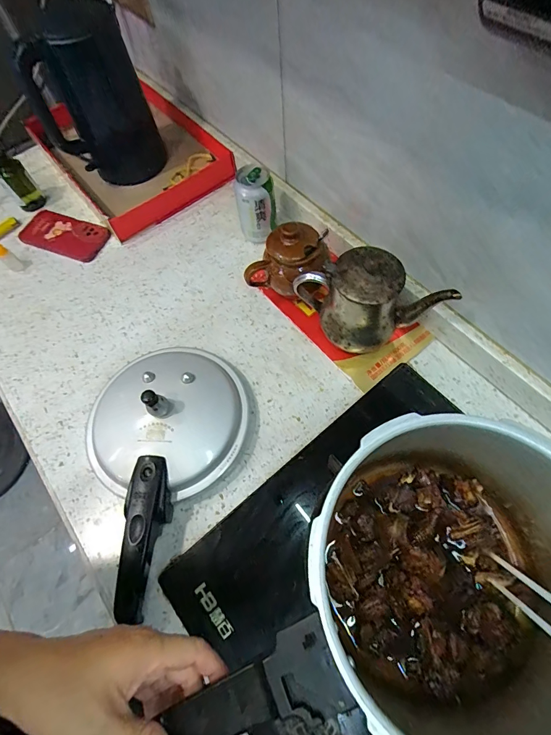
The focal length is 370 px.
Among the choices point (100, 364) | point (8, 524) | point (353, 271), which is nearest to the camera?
point (353, 271)

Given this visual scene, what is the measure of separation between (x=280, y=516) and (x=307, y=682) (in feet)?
0.771

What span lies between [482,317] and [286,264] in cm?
27.3

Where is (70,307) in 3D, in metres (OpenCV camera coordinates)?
(-0.343, -0.099, 0.620)

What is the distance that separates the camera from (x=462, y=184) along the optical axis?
1.327 ft

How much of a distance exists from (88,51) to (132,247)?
328mm

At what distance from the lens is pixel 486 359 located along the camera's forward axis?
0.502 metres

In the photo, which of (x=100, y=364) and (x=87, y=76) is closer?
(x=100, y=364)

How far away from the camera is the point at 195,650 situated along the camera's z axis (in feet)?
0.842

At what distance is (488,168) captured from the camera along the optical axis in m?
0.370

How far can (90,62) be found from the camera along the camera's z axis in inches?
25.95

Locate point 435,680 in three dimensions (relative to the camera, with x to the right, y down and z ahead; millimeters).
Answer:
(133, 261, 309)

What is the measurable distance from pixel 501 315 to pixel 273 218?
1.338 feet

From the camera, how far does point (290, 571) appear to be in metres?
0.440

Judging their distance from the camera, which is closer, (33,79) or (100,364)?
(100,364)

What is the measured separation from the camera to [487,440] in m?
0.335

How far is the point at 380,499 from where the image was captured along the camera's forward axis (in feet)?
1.251

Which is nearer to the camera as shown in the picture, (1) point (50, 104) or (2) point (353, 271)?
(2) point (353, 271)

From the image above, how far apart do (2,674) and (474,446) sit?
0.386 metres

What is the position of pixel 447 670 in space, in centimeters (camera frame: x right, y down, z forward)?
(14.4, 25.4, 31.2)

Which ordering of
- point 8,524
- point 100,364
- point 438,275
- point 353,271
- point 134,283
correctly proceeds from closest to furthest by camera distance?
point 353,271 → point 438,275 → point 100,364 → point 134,283 → point 8,524

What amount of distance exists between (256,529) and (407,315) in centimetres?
34.2

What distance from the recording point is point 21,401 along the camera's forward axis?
55.5 cm
